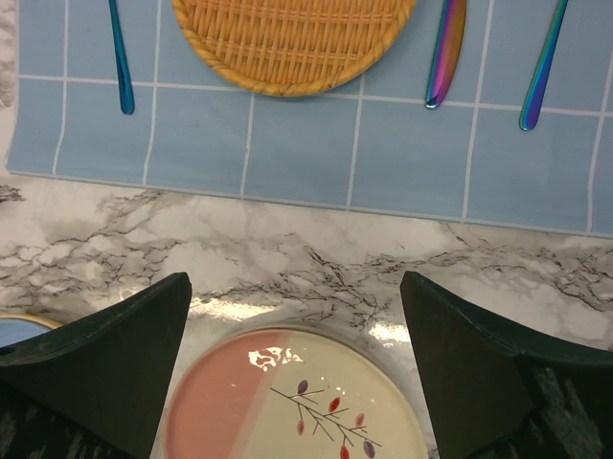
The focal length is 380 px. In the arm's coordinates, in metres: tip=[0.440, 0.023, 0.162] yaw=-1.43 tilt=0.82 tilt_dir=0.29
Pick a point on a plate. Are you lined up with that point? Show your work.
Plate: at (275, 392)
Spot straight below the gripper: (331, 245)
Gap right in the picture: about -0.044 m
Gap up in the picture: about -0.115 m
Picture right, in the arm's axes = (cos(yaw), sin(yaw)) = (cos(-1.43), sin(-1.43)) = (0.140, -0.990)
Picture up, in the arm's axes = (-sin(yaw), cos(yaw)) = (0.990, 0.140)
Move = gap right * picture right + gap up * picture up = -0.044 * (0.140, -0.990) + (-0.115) * (0.990, 0.140) = (-0.120, 0.027) m
Target = tip + move = (0.440, 0.023) + (-0.120, 0.027) = (0.320, 0.050) m
Distance to move = sqrt((-0.120)^2 + 0.027^2) = 0.123 m
Lined up (within 0.02 m)? 0.123 >= 0.02, so no
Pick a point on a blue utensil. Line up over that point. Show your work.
Blue utensil: at (126, 95)
Spot straight below the gripper: (331, 245)
Gap right in the picture: about -0.164 m
Gap up in the picture: about 0.122 m
Picture right, in the arm's axes = (cos(yaw), sin(yaw)) = (cos(-1.43), sin(-1.43)) = (0.140, -0.990)
Picture up, in the arm's axes = (-sin(yaw), cos(yaw)) = (0.990, 0.140)
Move = gap right * picture right + gap up * picture up = -0.164 * (0.140, -0.990) + 0.122 * (0.990, 0.140) = (0.098, 0.179) m
Target = tip + move = (0.440, 0.023) + (0.098, 0.179) = (0.538, 0.202) m
Distance to move = sqrt(0.098^2 + 0.179^2) = 0.204 m
Already lined up (within 0.02 m)? 0.204 >= 0.02, so no
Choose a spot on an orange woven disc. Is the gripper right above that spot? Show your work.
Orange woven disc: at (271, 47)
Spot straight below the gripper: (331, 245)
Gap right in the picture: about -0.040 m
Gap up in the picture: about 0.145 m
Picture right, in the arm's axes = (cos(yaw), sin(yaw)) = (cos(-1.43), sin(-1.43)) = (0.140, -0.990)
Picture up, in the arm's axes = (-sin(yaw), cos(yaw)) = (0.990, 0.140)
Move = gap right * picture right + gap up * picture up = -0.040 * (0.140, -0.990) + 0.145 * (0.990, 0.140) = (0.138, 0.060) m
Target = tip + move = (0.440, 0.023) + (0.138, 0.060) = (0.578, 0.083) m
Distance to move = sqrt(0.138^2 + 0.060^2) = 0.150 m
Lined up (within 0.02 m)? 0.150 >= 0.02, so no
